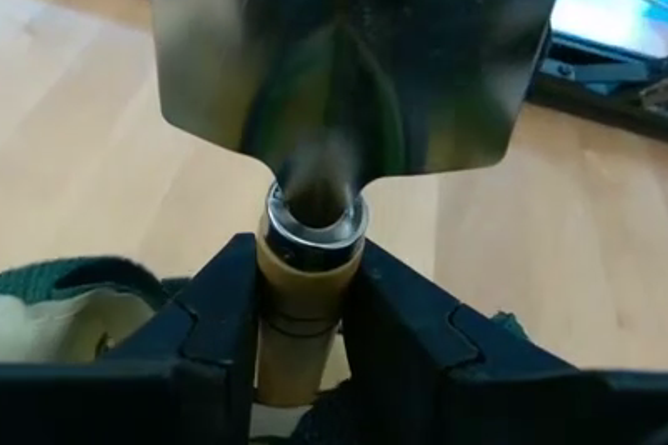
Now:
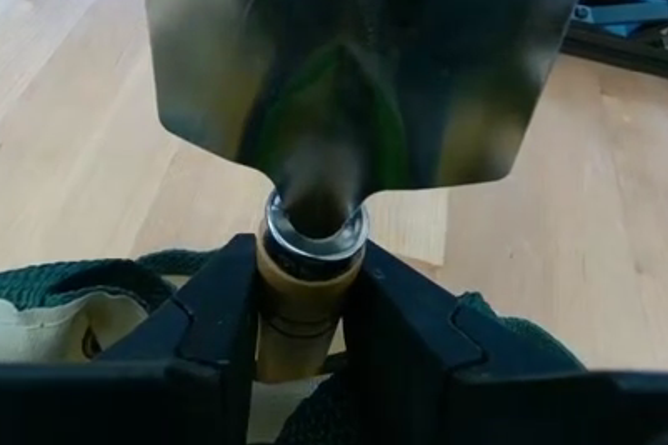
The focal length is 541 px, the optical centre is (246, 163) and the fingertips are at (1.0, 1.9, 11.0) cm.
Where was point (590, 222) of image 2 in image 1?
[573, 273]
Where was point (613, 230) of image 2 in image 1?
[596, 283]
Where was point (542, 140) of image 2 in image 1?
[525, 188]
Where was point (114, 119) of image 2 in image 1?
[112, 149]
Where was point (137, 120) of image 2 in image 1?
[135, 151]
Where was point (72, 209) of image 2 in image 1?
[68, 234]
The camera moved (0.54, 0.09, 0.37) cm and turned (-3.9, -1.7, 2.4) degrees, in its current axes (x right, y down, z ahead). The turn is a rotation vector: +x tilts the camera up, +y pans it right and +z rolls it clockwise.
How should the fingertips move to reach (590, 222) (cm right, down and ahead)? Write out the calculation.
Same point in image 1: (573, 273)
Lens distortion: small
With the camera's turn undone = (573, 273) rotated by (3.9, 1.7, -2.4) degrees = (595, 223)
Disparity in x = 595 - 590 = 5 px, too small to triangulate
Depth by eye ~ 27.7 cm
Right of the camera ~ 17.8 cm
Down from the camera ~ 3.0 cm
Offset = (right, down, depth) - fingertips = (17.8, 3.0, 27.7) - (1.0, 1.9, 11.0) = (16.8, 1.1, 16.7) cm
Between the fingers? no
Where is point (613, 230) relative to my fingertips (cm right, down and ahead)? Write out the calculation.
Same point in image 1: (596, 283)
Lens distortion: small
With the camera's turn undone = (596, 283) rotated by (3.9, 1.7, -2.4) degrees = (619, 232)
Disparity in x = 619 - 613 = 6 px, too small to triangulate
Depth by eye ~ 27.6 cm
Right of the camera ~ 19.0 cm
Down from the camera ~ 3.5 cm
Offset = (right, down, depth) - fingertips = (19.0, 3.5, 27.6) - (1.0, 1.9, 11.0) = (18.0, 1.6, 16.6) cm
Between the fingers? no
